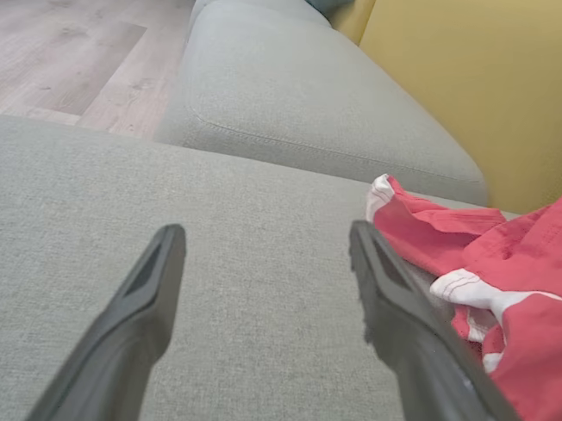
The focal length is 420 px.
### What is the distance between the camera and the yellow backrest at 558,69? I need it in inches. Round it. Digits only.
27

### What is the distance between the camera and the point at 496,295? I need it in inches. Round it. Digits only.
10

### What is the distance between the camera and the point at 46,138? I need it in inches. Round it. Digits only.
16

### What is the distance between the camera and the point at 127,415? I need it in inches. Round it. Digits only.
3

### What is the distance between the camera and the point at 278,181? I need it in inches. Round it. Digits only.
17

